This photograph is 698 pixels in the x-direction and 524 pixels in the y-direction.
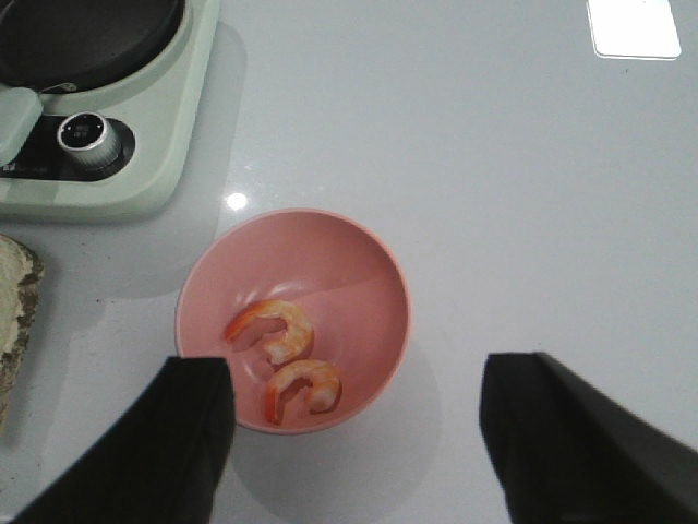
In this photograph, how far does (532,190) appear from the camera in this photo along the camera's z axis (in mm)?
404

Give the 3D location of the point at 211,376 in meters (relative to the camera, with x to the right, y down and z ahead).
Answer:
(-0.026, 0.024, 0.103)

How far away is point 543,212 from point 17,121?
35.1 centimetres

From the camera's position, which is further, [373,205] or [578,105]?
[578,105]

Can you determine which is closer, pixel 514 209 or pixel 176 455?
pixel 176 455

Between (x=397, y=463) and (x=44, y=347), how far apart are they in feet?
0.801

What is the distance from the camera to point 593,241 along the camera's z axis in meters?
0.384

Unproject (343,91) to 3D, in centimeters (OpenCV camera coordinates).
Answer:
(-0.3, -13.2, 45.1)

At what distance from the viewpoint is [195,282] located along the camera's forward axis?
12.54 inches

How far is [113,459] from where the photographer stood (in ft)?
0.267

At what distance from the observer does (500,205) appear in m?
0.399

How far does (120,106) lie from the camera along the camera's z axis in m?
0.374

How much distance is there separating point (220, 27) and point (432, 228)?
0.889 ft

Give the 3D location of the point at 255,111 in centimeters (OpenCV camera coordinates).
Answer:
(-7.4, -11.3, 44.4)

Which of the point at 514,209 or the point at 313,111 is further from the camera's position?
the point at 313,111

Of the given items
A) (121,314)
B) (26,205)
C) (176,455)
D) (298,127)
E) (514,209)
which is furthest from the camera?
(298,127)

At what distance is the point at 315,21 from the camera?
48.7 cm

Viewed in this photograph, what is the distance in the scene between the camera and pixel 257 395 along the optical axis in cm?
32.7

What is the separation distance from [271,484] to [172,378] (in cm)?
25.0

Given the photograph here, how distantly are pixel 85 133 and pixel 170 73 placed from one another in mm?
80

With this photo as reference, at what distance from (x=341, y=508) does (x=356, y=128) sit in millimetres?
276

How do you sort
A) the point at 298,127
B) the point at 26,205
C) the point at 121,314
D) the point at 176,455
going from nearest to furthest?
the point at 176,455, the point at 26,205, the point at 121,314, the point at 298,127

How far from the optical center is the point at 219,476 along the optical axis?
103 millimetres
